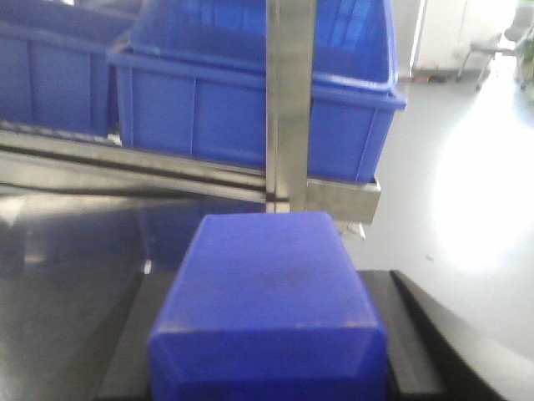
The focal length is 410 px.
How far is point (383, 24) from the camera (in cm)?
80.1
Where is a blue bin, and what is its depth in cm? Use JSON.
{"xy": [56, 77], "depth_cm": 76.1}
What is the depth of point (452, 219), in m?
2.157
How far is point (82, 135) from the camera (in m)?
0.799
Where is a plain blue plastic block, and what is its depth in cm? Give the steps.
Location: (268, 317)
Edge pixels: (163, 307), (374, 307)
Size in pixels = 374 - 163 = 211 px
Physical size ≈ 3.9 cm
Depth = focal length × physical size / size in pixels = 410 × 3.9 / 211 = 7.6 cm
